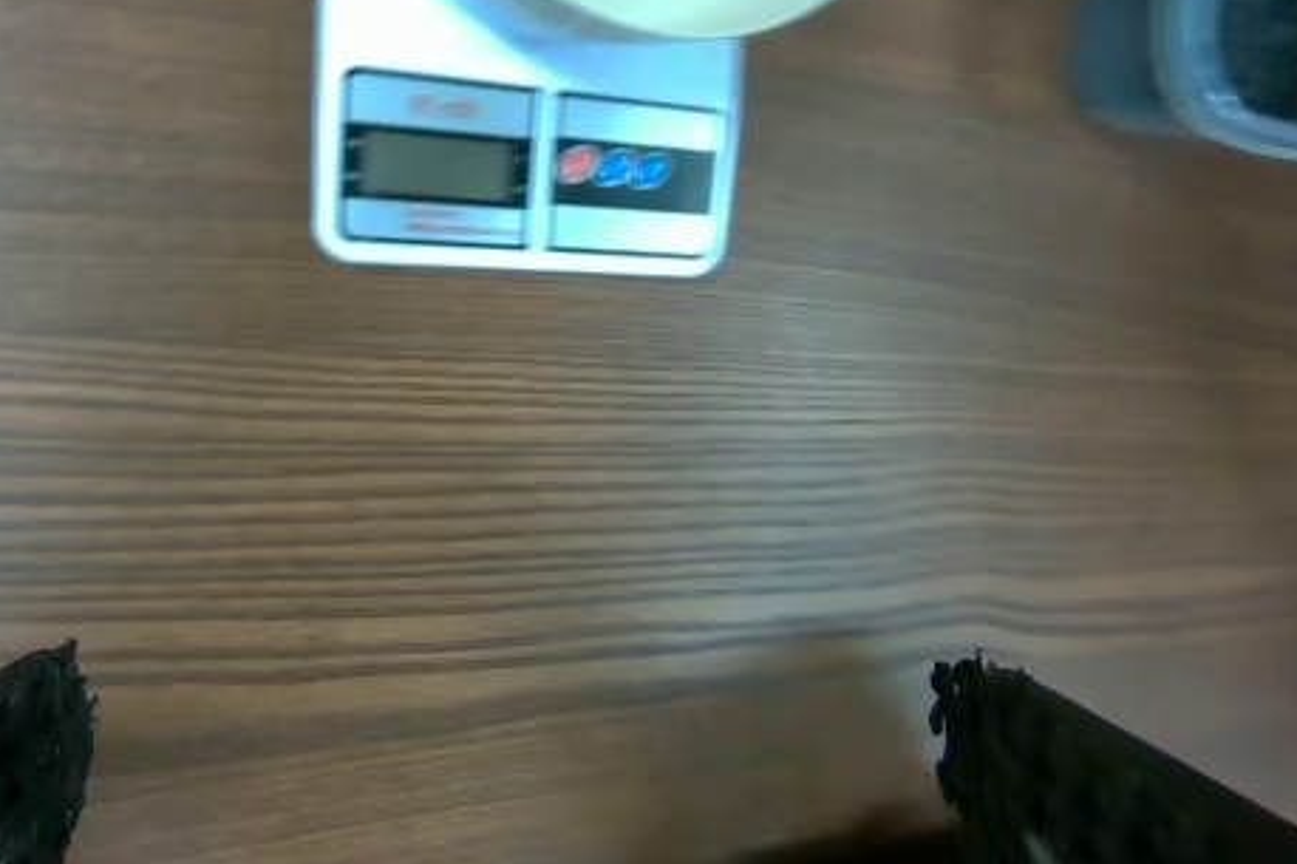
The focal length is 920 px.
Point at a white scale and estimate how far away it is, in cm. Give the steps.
Location: (525, 140)
Opposite edges: (318, 64), (740, 82)
Span in pixels = √((740 − 318)² + (82 − 64)²) = 422 px
True span ≈ 15.3 cm
Depth = focal length × true span / span in pixels = 920 × 15.3 / 422 = 33.4 cm
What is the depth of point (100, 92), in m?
0.289
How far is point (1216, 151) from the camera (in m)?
0.471
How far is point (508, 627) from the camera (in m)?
0.354
